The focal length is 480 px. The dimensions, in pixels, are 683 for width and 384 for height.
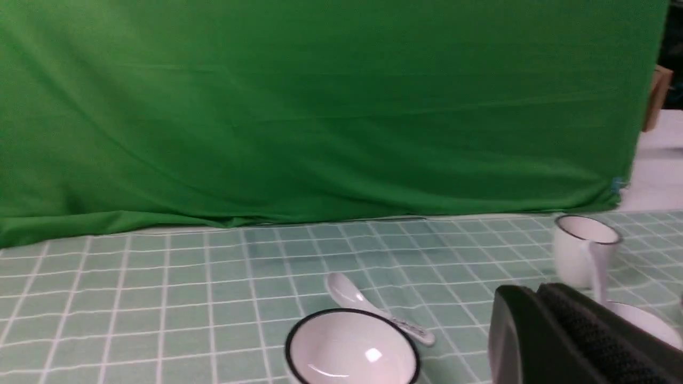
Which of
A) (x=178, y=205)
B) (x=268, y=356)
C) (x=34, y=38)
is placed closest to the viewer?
(x=268, y=356)

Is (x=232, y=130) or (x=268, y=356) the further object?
(x=232, y=130)

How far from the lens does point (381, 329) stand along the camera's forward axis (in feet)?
1.440

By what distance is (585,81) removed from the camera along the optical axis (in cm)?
77.2

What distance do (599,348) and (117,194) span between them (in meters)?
0.641

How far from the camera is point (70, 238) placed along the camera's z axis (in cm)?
60.7

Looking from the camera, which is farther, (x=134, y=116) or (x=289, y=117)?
(x=289, y=117)

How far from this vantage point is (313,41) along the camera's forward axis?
2.059 feet

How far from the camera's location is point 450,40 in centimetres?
68.0

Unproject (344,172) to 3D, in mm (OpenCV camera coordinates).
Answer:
(2, -37, 704)

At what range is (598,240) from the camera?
61.1 cm

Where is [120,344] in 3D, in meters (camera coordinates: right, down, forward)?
(-0.208, 0.138, 0.454)

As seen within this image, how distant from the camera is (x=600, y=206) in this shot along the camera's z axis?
2.836 feet

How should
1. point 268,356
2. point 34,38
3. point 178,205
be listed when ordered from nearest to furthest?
point 268,356 < point 34,38 < point 178,205

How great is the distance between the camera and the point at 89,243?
599mm

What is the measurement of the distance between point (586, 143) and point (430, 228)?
1.056 feet

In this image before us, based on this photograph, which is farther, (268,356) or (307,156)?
(307,156)

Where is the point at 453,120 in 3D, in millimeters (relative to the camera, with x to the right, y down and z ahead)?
(166, -116, 727)

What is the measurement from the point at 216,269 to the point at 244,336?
124mm

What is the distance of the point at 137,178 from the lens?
2.068 ft

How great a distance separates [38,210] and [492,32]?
652mm

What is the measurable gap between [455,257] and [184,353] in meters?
0.373

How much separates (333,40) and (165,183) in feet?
0.958
